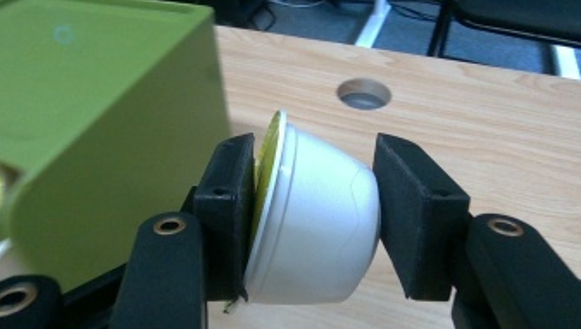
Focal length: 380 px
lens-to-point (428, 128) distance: 314 millimetres
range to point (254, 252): 76 millimetres
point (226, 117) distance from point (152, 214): 83 millimetres
